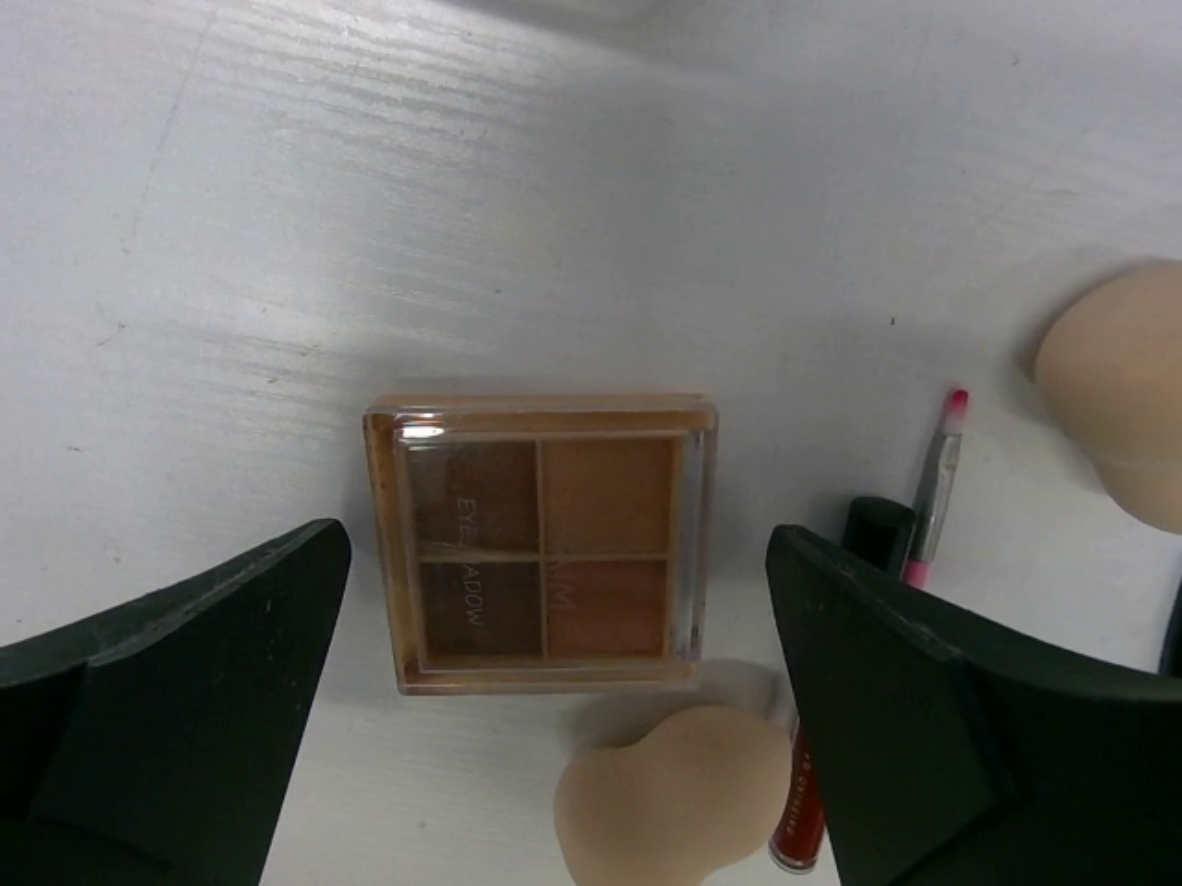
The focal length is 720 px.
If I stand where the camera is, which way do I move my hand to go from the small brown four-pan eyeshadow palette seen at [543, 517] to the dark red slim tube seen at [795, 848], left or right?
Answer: Right
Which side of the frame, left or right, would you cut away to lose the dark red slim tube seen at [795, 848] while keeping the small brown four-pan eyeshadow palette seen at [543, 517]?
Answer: Right
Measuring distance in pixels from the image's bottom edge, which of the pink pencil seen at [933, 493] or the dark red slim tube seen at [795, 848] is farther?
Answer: The pink pencil
